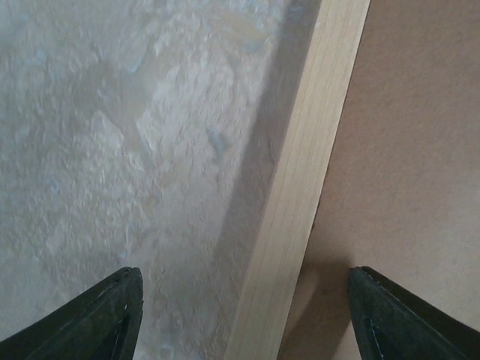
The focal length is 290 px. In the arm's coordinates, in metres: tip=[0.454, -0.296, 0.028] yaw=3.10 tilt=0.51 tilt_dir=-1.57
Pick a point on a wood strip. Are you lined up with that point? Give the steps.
Wood strip: at (277, 256)
Going straight down, the gripper lands at: (245, 281)
Gap right in the picture ≈ 0.011 m
Gap up in the picture ≈ 0.007 m
Picture right, in the arm's axes = (cos(yaw), sin(yaw)) = (cos(3.10), sin(3.10)) = (-0.999, 0.042)
Picture up, in the arm's axes = (-sin(yaw), cos(yaw)) = (-0.042, -0.999)
Move = gap right · picture right + gap up · picture up = 0.011 · (-0.999, 0.042) + 0.007 · (-0.042, -0.999) = (-0.011, -0.007) m
Target = tip + move = (0.454, -0.296) + (-0.011, -0.007) = (0.443, -0.303) m
Length of the move = √((-0.011)² + (-0.007)²) = 0.013 m
Lined up (within 0.02 m)? 0.013 < 0.02, so yes
